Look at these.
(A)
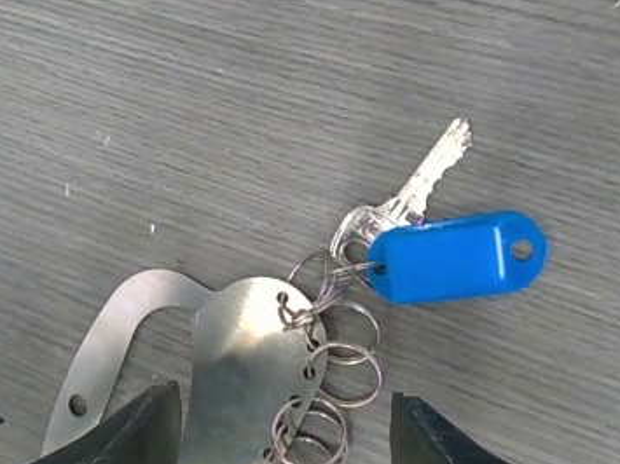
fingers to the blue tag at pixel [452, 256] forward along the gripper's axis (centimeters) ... 5
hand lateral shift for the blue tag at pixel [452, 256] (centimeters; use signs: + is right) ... 5
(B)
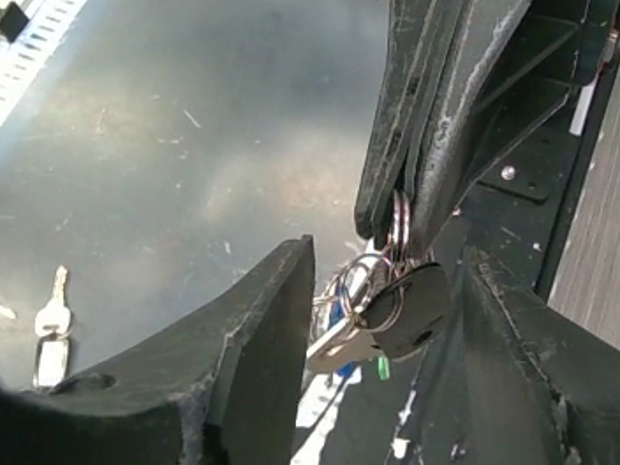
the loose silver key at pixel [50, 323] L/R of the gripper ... left
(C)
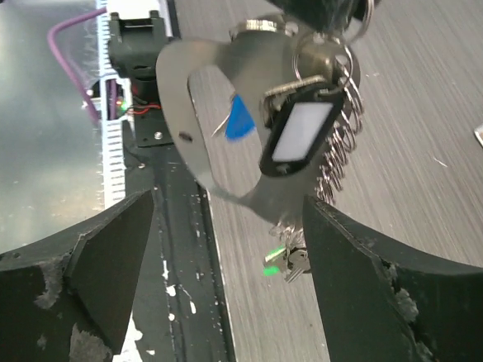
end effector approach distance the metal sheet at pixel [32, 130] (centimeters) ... 26
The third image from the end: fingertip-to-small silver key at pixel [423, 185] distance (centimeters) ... 8
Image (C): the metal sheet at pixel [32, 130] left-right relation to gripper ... left
